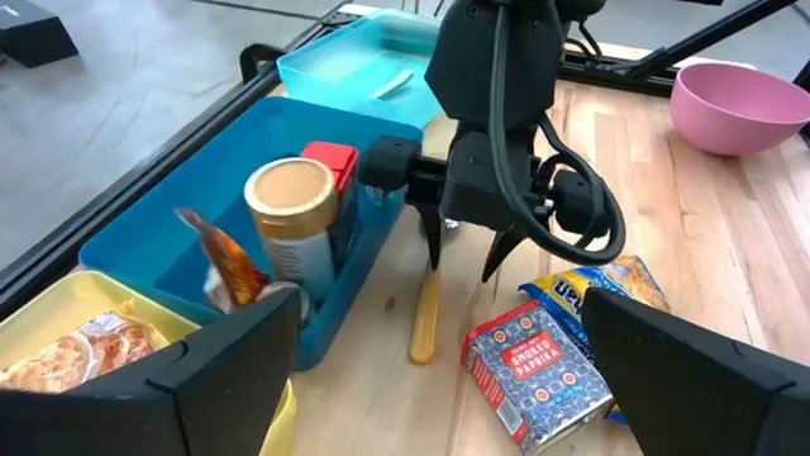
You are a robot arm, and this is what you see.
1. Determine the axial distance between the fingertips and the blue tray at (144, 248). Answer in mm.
219 mm
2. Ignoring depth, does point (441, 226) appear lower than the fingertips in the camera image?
No
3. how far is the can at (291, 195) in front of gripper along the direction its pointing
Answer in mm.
168 mm
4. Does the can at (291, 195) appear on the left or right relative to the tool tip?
Left
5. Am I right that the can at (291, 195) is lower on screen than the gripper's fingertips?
No
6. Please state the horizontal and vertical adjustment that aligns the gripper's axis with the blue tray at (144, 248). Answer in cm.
Left 23.3 cm, then down 7.4 cm
